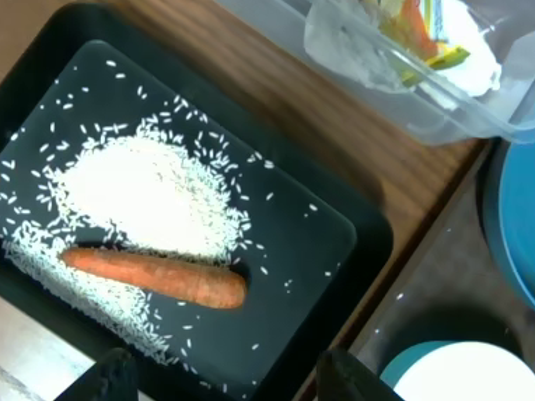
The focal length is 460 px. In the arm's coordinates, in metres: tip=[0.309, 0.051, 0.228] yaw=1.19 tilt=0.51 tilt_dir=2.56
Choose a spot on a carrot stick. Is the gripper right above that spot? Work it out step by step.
Carrot stick: at (209, 286)
Going straight down, the gripper lands at: (186, 272)
Offset right in the image: about 0.015 m
Offset up in the image: about -0.009 m
Image right, in the arm's axes = (cos(yaw), sin(yaw)) = (cos(1.19), sin(1.19)) = (0.372, 0.928)
Image up, in the arm's axes = (-sin(yaw), cos(yaw)) = (-0.928, 0.372)
Move = offset right * image right + offset up * image up = 0.015 * (0.372, 0.928) + (-0.009) * (-0.928, 0.372) = (0.014, 0.011) m
New position = tip + move = (0.309, 0.051) + (0.014, 0.011) = (0.323, 0.062) m
Length of the move = sqrt(0.014^2 + 0.011^2) = 0.018 m
Lined up (within 0.02 m)? 0.018 < 0.02, so yes
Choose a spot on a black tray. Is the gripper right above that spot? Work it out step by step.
Black tray: at (293, 314)
Going straight down, the gripper lands at: (186, 272)
Offset right in the image: about 0.080 m
Offset up in the image: about -0.033 m
Image right, in the arm's axes = (cos(yaw), sin(yaw)) = (cos(1.19), sin(1.19)) = (0.372, 0.928)
Image up, in the arm's axes = (-sin(yaw), cos(yaw)) = (-0.928, 0.372)
Move = offset right * image right + offset up * image up = 0.080 * (0.372, 0.928) + (-0.033) * (-0.928, 0.372) = (0.060, 0.062) m
New position = tip + move = (0.309, 0.051) + (0.060, 0.062) = (0.369, 0.113) m
Length of the move = sqrt(0.060^2 + 0.062^2) = 0.086 m
Lined up (within 0.02 m)? 0.086 >= 0.02, so no
